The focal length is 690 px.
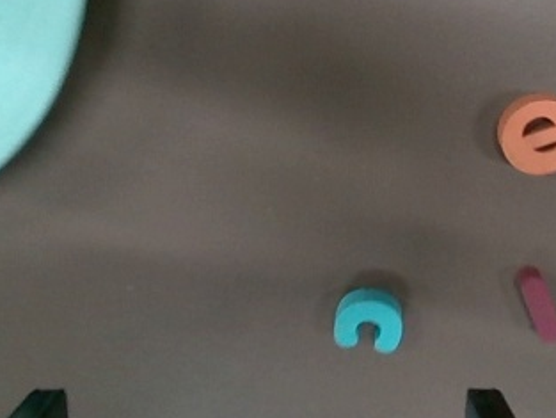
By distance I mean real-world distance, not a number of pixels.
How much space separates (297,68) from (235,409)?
0.141 metres

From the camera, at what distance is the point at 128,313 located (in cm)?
26.5

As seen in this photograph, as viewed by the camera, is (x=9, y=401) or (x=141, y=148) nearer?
(x=141, y=148)

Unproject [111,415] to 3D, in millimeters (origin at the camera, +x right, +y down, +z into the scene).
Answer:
(-67, 82, 288)

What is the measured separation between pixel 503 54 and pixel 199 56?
0.315 feet

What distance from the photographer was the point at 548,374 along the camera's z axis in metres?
0.261

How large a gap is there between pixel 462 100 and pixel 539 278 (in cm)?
7.0

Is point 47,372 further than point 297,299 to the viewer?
Yes

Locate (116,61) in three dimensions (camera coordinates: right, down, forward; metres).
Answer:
(-0.052, -0.048, 0.221)

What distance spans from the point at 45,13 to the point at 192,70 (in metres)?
0.047

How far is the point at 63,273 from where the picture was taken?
0.851 ft

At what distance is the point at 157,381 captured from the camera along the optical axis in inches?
10.94

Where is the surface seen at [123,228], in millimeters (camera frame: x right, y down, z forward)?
(-54, 6, 249)

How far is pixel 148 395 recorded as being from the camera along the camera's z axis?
0.923 feet

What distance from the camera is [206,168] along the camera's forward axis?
0.773 ft

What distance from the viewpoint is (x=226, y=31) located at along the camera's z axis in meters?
0.214

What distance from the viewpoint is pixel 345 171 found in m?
0.232

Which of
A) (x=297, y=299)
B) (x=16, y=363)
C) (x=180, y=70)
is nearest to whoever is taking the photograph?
(x=180, y=70)

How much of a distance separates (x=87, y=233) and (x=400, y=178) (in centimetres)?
11.2

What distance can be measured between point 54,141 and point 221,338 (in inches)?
3.74

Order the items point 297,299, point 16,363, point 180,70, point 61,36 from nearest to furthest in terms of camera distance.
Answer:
1. point 61,36
2. point 180,70
3. point 297,299
4. point 16,363

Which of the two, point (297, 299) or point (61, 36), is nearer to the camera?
point (61, 36)

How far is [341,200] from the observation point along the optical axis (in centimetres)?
23.6
